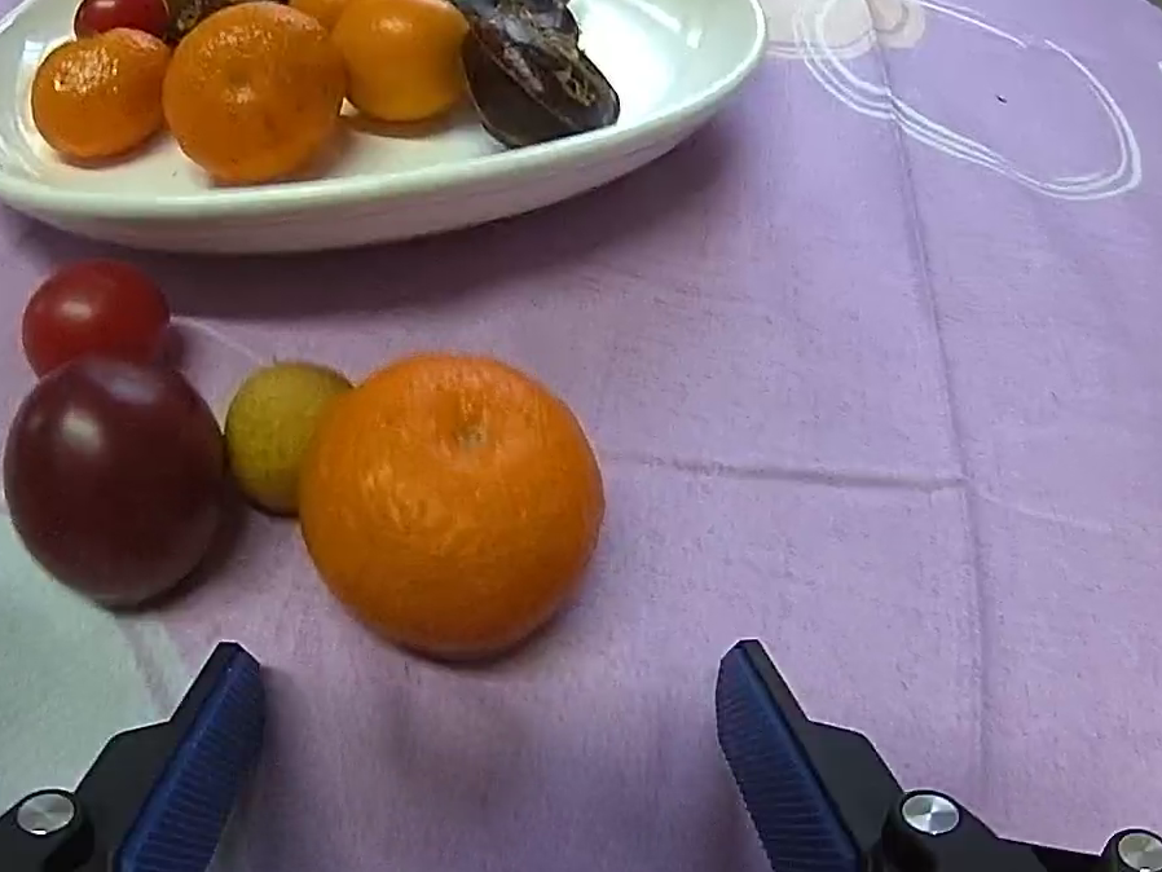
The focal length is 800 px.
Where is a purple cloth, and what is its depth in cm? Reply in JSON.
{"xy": [973, 377], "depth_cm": 16.0}
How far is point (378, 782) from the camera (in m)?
0.113
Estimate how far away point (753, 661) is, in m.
0.107
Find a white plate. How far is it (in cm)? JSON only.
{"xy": [670, 26], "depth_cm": 23.6}
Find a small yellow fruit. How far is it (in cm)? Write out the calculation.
Pixel: (276, 412)
Endpoints: (246, 496), (305, 362)
Apparent size = sqrt((305 - 246)^2 + (496 - 362)^2) = 146 px
Actual size ≈ 2.6 cm
Depth = focal length * actual size / apparent size = 800 * 2.6 / 146 = 14.2 cm
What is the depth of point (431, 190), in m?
0.142
